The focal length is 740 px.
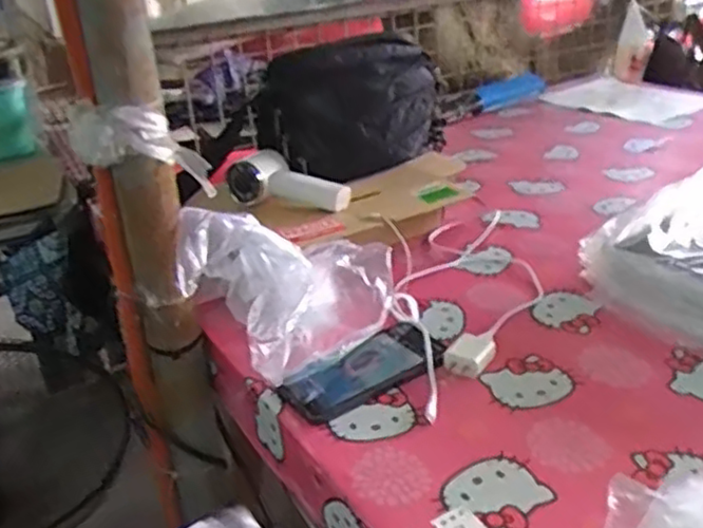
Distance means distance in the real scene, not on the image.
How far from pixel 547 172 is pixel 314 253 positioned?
52.2 cm

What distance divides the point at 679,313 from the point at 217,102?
1148 mm

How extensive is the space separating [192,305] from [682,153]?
886 mm

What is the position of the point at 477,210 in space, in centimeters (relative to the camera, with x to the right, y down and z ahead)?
(18.4, -7.8, 107.4)

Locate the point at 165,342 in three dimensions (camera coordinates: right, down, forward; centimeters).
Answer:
(-19.4, 8.2, 76.9)

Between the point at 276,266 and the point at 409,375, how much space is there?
0.201 m

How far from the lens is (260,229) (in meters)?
0.788

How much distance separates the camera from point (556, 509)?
0.556 meters

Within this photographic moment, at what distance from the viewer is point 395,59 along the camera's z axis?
1.006 m

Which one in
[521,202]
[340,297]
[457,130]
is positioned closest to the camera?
[340,297]

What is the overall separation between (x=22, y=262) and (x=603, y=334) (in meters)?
0.973

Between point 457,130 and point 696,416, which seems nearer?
point 696,416

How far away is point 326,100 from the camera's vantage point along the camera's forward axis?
978 mm

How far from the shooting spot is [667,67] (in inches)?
72.41

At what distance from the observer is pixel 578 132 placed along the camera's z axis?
4.417 feet

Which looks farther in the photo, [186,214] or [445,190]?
[445,190]

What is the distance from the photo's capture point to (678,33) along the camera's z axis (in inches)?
71.45

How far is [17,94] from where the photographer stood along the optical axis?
1748 millimetres

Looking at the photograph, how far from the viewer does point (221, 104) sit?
5.336 feet

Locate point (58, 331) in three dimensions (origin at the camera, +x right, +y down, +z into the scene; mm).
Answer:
(-487, 111, 1225)

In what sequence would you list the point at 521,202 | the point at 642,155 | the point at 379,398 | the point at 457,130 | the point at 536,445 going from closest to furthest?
the point at 536,445
the point at 379,398
the point at 521,202
the point at 642,155
the point at 457,130

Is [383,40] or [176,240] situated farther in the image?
[383,40]

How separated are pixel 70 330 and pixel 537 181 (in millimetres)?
775
